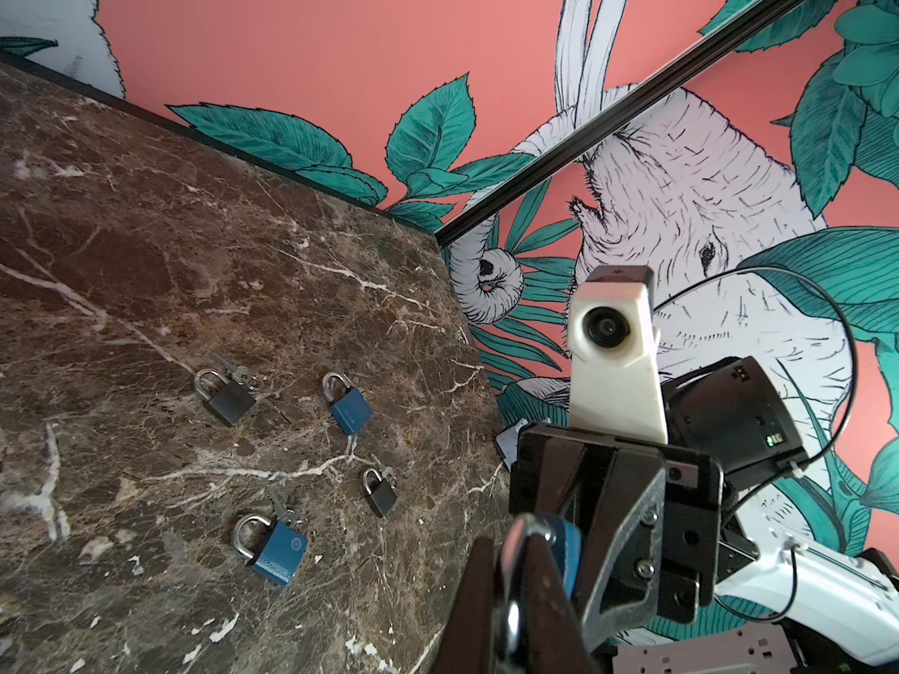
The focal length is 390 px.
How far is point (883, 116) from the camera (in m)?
0.615
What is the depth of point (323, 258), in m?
0.545
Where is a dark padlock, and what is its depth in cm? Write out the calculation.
Pixel: (232, 400)
Opposite edges: (199, 372), (244, 412)
Size in the image = √((244 − 199)² + (412 − 372)²) = 60 px
True size ≈ 5.2 cm
Distance = focal length × true size / size in the image = 390 × 5.2 / 60 = 33.8 cm
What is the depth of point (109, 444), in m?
0.280
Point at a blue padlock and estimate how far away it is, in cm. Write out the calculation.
Pixel: (282, 551)
Opposite edges: (234, 527), (299, 564)
Size in the image = √((299 − 234)² + (564 − 527)²) = 75 px
True size ≈ 6.2 cm
Distance = focal length × true size / size in the image = 390 × 6.2 / 75 = 32.2 cm
